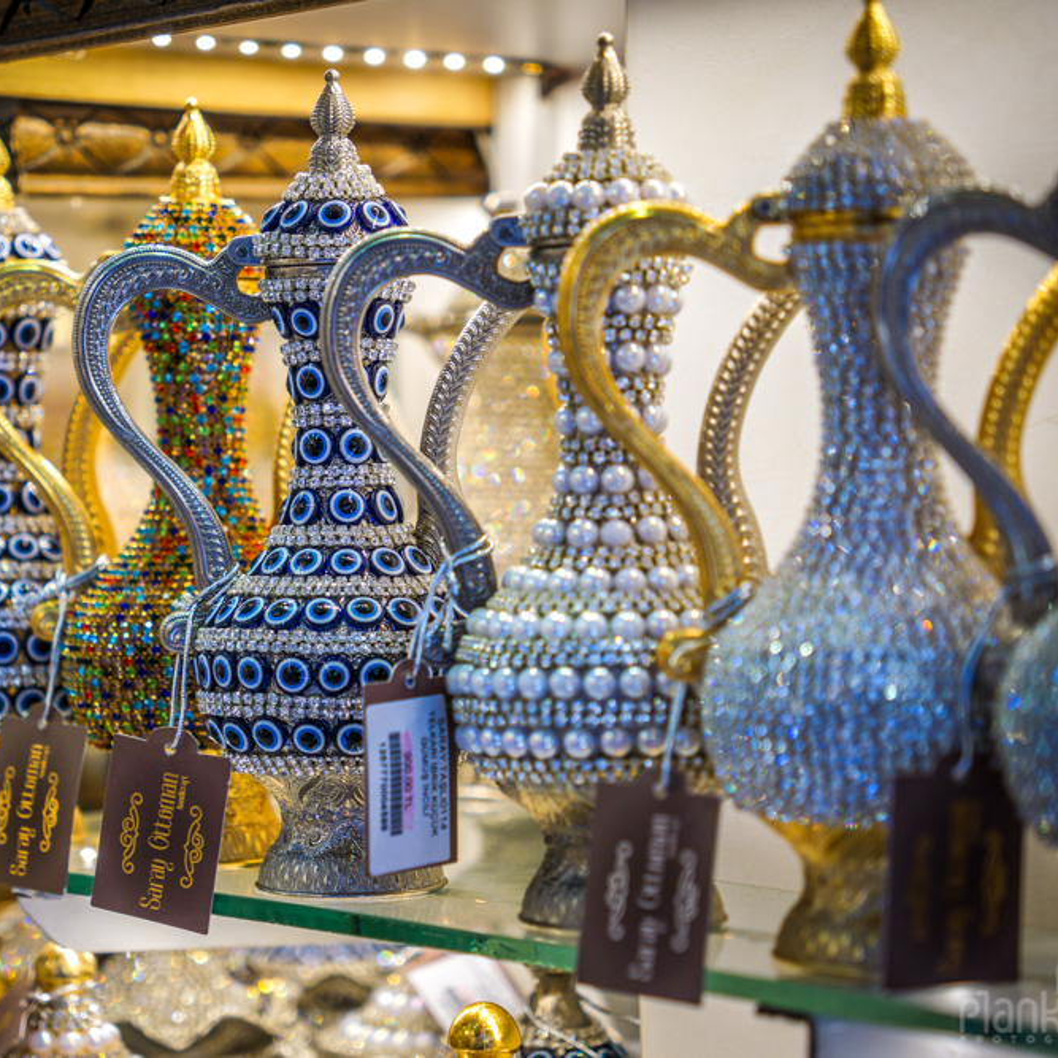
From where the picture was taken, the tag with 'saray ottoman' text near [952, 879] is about 675 millimetres away.
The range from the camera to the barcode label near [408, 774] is 802 millimetres.
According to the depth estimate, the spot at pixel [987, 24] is 832 millimetres from the camera.
